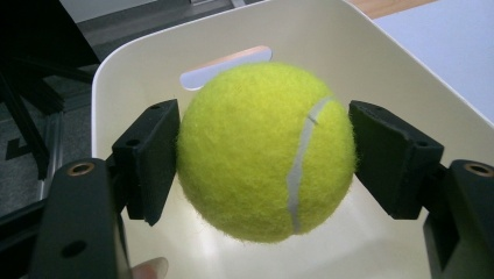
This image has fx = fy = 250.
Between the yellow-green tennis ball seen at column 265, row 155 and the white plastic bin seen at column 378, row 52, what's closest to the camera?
yellow-green tennis ball
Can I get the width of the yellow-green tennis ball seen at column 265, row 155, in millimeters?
68
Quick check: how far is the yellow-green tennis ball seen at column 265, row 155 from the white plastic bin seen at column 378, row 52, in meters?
0.131
